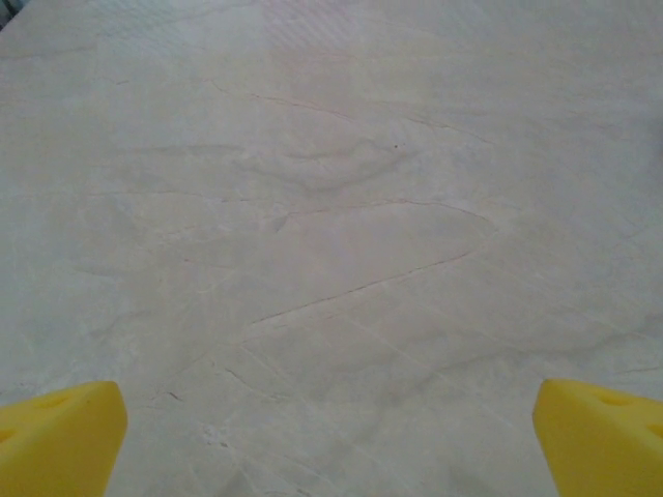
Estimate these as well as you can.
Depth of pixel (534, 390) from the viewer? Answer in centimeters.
14.6 centimeters

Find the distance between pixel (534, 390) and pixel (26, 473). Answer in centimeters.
14.9 centimeters

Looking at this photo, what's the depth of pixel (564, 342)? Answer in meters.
0.156 meters

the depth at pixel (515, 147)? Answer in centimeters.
21.8 centimeters

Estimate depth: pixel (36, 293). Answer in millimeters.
186 millimeters

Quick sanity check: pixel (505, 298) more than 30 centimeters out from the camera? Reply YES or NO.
NO

